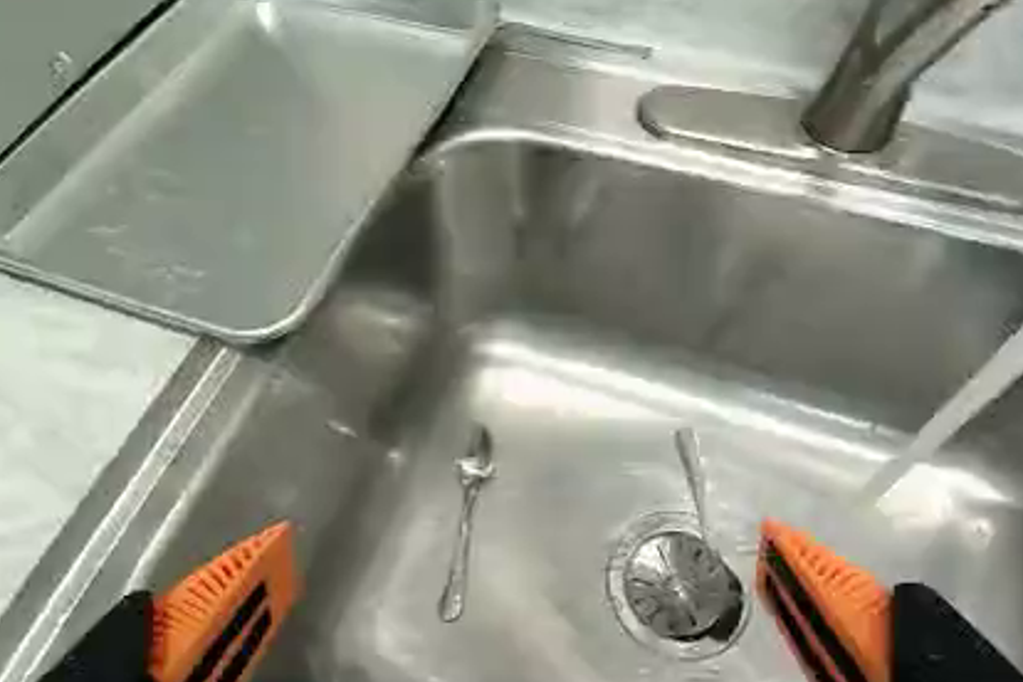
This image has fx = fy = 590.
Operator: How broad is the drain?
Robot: Close to 3.8 in.
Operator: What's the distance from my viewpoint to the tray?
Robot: About 14.8 in from the camera.
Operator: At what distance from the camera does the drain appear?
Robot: Estimated at 18.5 in.
